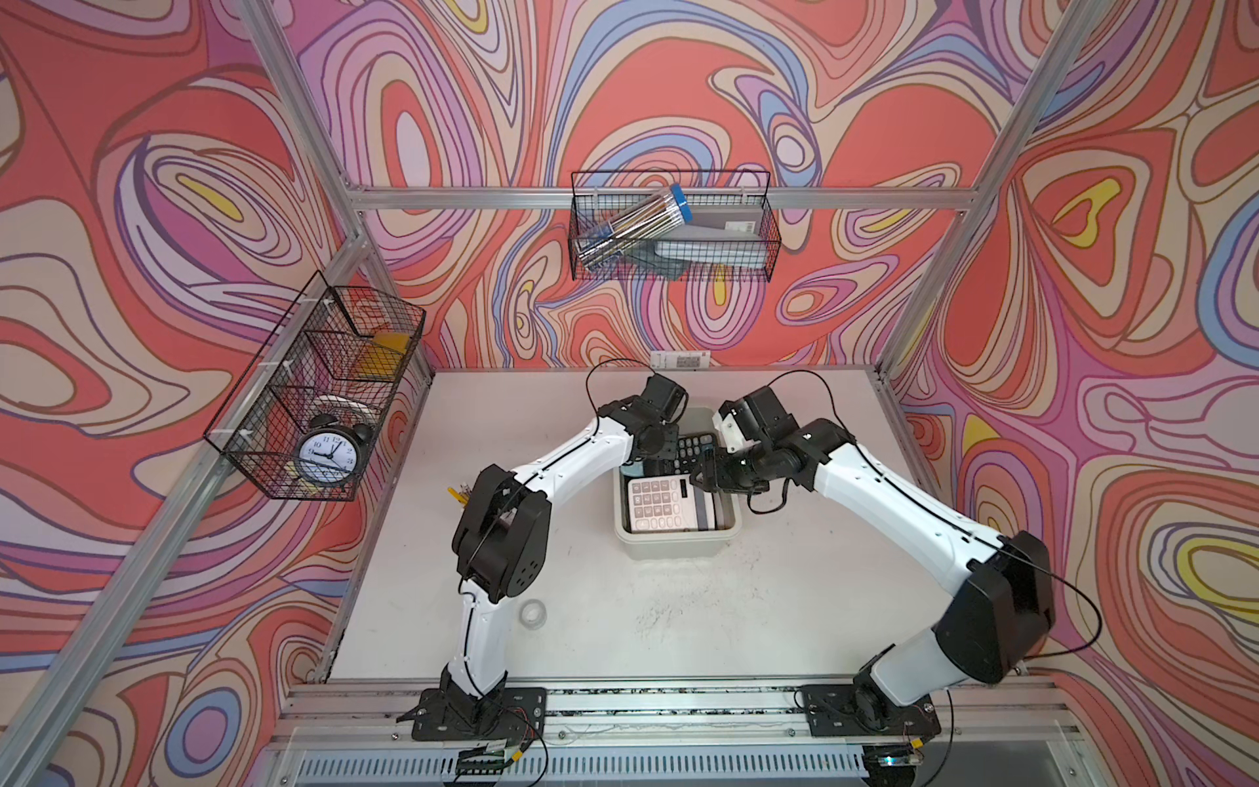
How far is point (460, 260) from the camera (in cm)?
103.2
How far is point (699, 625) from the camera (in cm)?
84.2
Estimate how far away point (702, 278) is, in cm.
108.0
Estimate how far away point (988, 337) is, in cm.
90.2
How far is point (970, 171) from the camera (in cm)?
89.7
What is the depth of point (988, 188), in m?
0.884
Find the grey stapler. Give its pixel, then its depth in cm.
(725, 245), 89.8 cm
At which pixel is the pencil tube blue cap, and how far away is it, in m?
(669, 209), 0.791 m
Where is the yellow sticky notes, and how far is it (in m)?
(382, 358), 0.799 m
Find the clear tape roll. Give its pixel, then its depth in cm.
(532, 612), 84.9 cm
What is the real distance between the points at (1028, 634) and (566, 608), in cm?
65.8
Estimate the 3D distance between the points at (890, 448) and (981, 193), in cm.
52.8
